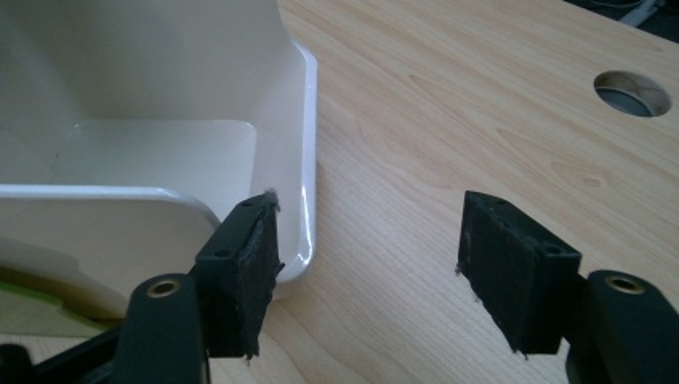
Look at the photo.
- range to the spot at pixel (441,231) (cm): 19.0
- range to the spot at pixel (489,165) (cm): 21.4
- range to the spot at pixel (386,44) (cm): 27.9
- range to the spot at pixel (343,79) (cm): 25.7
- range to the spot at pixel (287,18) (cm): 30.0
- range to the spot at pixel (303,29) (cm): 29.1
